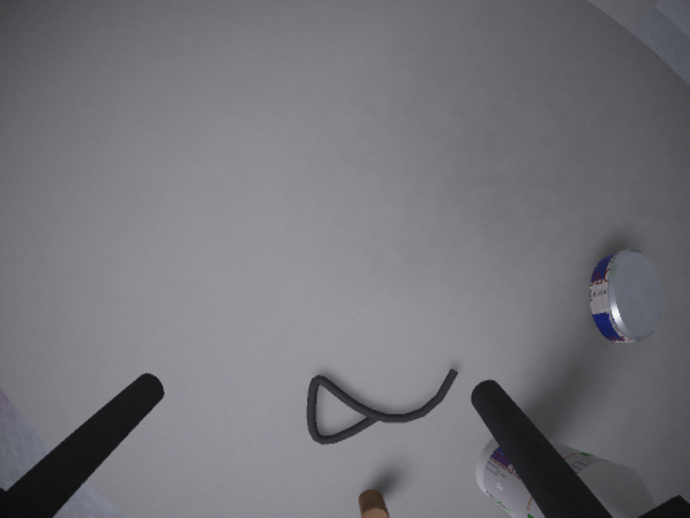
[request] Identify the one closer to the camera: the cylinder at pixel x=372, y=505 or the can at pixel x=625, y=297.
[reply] The cylinder, by the look of it.
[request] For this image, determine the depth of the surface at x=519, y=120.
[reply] Depth: 299 mm.
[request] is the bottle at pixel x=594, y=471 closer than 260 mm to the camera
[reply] yes
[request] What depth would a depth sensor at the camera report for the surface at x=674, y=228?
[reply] Roughly 285 mm from the viewpoint.
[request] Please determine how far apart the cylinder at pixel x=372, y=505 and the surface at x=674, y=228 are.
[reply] My estimate is 451 mm.
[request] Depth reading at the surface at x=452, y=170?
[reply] The camera is 279 mm from the surface at x=452, y=170.
